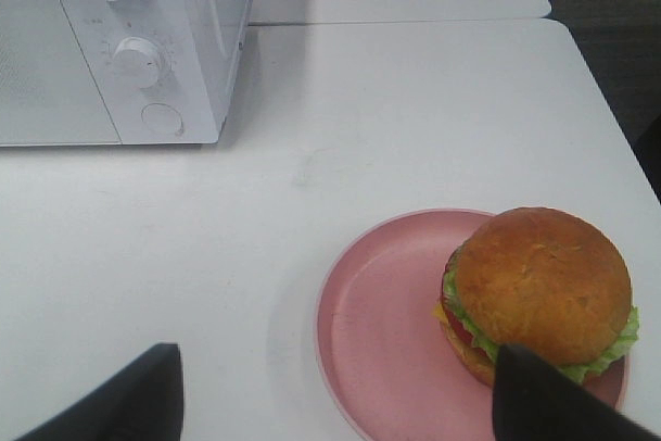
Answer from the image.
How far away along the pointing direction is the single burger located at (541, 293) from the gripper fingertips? 16.1 cm
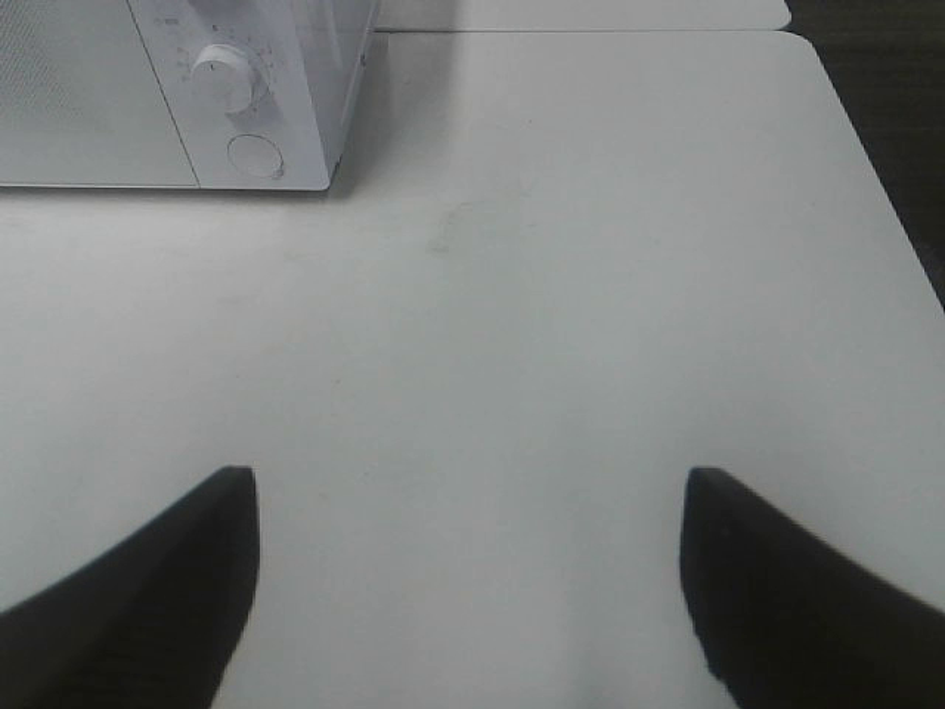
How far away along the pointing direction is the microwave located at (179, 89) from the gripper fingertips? 39.0 cm
